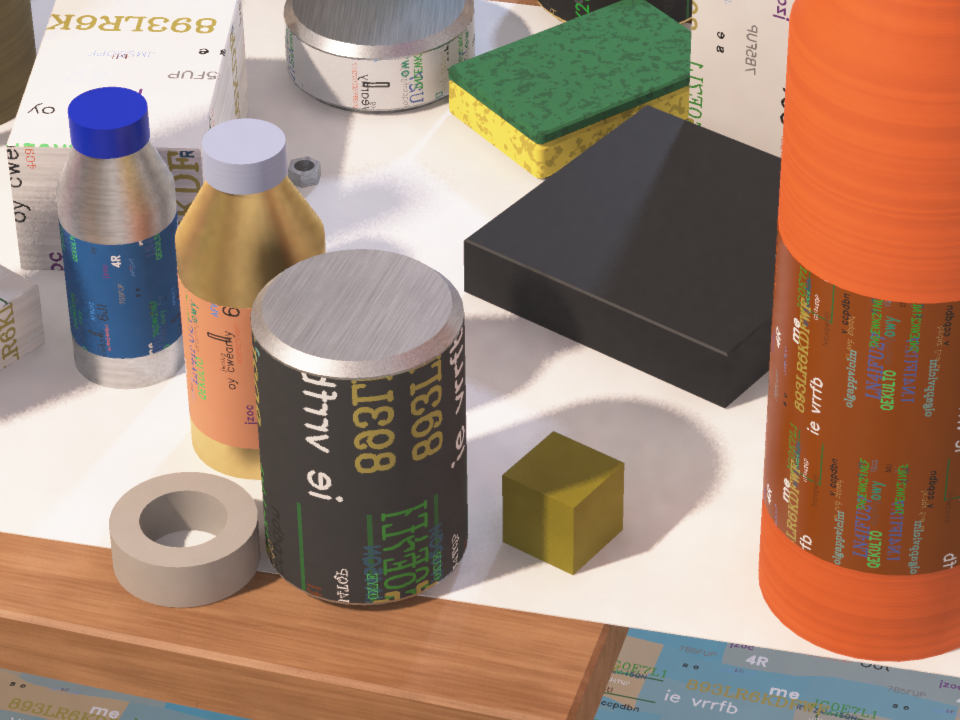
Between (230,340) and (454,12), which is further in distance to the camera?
(454,12)

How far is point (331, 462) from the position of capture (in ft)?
3.55

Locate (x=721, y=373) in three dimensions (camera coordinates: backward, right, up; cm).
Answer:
(-120.6, 9.3, -0.5)

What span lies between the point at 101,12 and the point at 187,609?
323 mm

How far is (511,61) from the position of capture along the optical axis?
54.13 inches

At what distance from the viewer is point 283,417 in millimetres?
1082

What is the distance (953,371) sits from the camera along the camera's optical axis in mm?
1025

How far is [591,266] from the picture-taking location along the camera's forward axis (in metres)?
1.25

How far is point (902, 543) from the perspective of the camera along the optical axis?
1.07 m

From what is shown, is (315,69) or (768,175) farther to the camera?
(315,69)

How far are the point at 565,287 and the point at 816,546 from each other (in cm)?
20.0

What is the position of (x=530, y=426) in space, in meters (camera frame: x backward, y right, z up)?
(-1.208, 0.019, -0.026)

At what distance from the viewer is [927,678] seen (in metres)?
2.22

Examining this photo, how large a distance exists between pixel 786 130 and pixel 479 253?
0.879 feet

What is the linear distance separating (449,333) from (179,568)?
0.13 metres

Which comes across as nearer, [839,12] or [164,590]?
[839,12]

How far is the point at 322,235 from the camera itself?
1.15 metres
